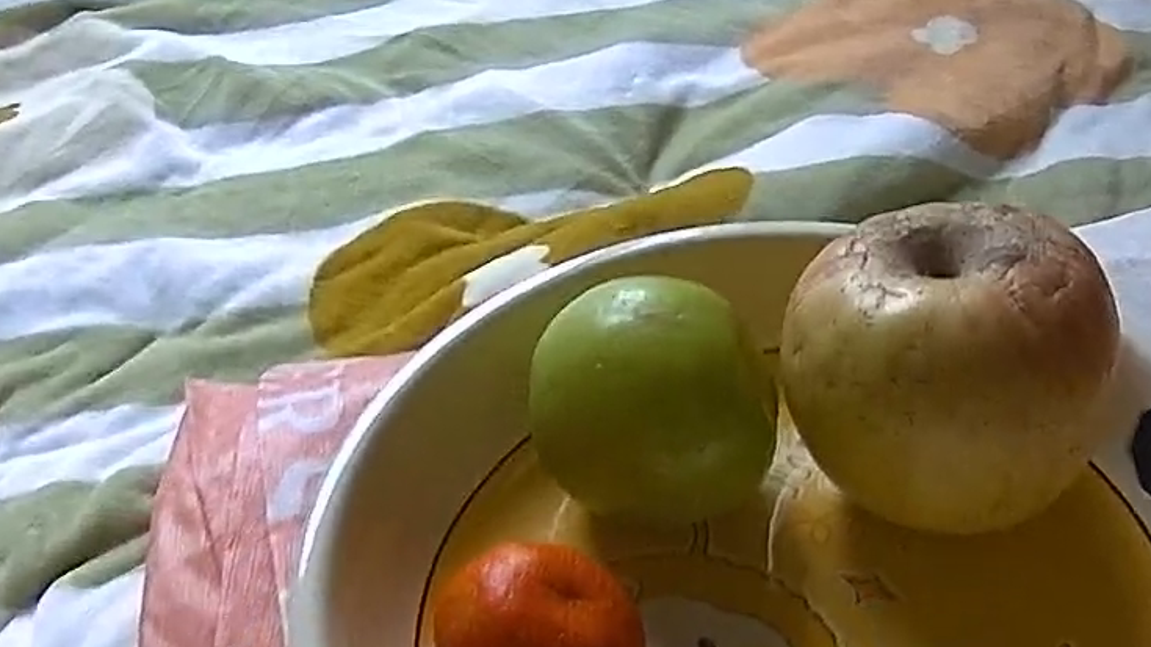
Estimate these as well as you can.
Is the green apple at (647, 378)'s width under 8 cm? yes
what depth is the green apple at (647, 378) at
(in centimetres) That's 22.6 cm.
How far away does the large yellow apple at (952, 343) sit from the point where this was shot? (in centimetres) The depth is 20.5 cm.
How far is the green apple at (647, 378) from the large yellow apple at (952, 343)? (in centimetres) ~5.9 cm
